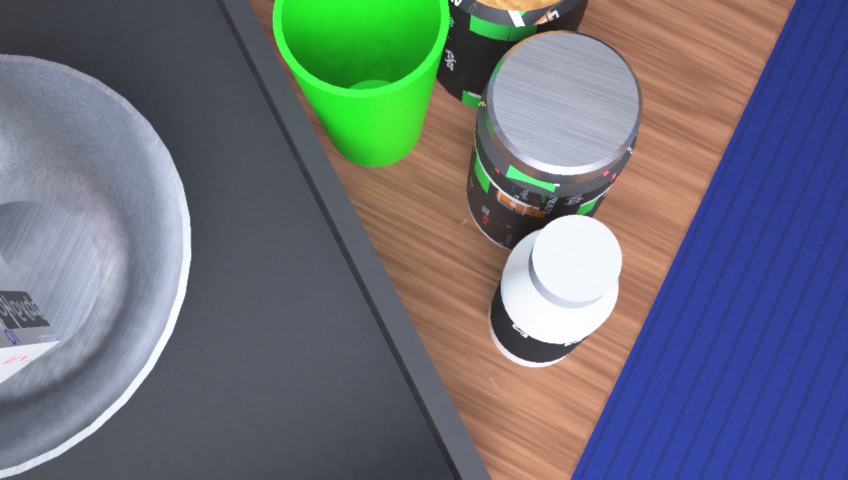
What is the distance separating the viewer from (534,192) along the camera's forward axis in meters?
0.337

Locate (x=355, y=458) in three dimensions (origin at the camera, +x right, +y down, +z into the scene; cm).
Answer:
(-3.0, 9.7, 40.0)

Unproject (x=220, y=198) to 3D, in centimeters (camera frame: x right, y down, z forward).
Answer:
(-9.7, -2.0, 43.1)

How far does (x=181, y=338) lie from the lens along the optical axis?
0.414 meters

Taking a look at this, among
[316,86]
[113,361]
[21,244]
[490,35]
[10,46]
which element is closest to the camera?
[316,86]

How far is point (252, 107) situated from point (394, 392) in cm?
15.6

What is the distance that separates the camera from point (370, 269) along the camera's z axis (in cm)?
34.8

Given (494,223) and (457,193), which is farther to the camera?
(457,193)

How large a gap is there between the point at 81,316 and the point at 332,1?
18.2cm

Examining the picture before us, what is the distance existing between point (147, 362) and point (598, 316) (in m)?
0.178

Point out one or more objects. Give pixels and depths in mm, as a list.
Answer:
- cup [365, 61]: 430 mm

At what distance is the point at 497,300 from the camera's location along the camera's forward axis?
14.41 inches

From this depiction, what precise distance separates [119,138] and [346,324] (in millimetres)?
132

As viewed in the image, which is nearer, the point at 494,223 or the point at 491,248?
the point at 494,223

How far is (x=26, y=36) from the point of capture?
45.4 cm

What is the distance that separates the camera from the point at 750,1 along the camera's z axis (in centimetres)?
46.3

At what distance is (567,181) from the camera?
328mm

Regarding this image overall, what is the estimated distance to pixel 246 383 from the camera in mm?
408
